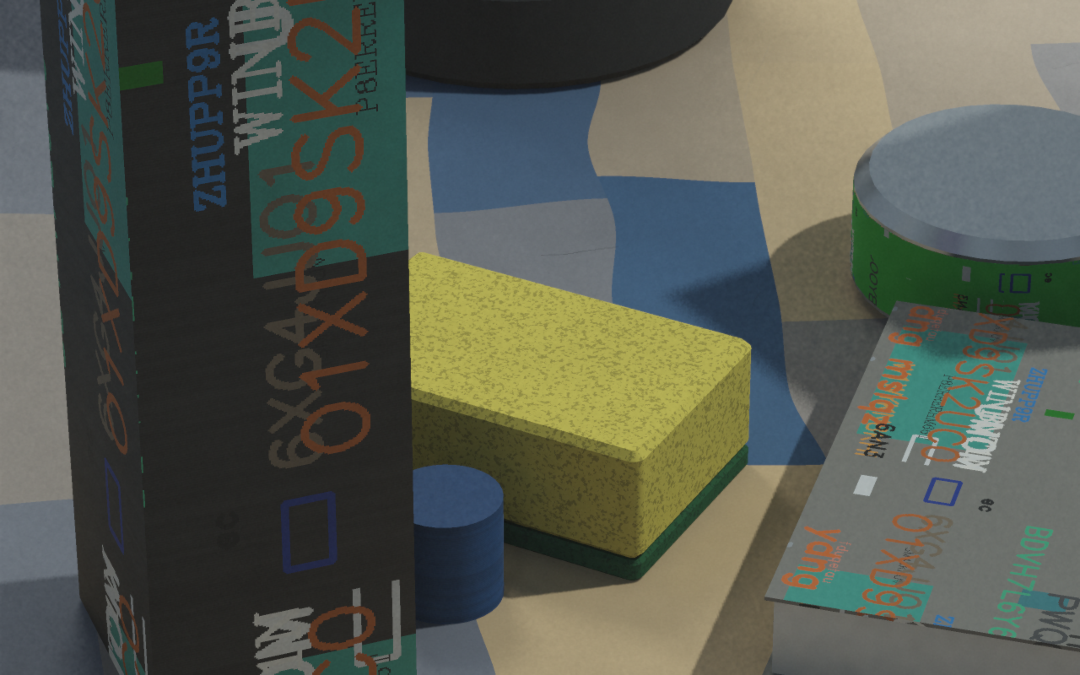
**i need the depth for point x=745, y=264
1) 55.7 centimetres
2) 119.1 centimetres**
2)

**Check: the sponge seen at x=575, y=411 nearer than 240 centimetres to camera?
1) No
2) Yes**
2)

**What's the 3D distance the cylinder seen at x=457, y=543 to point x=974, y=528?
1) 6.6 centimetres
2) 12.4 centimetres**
2)

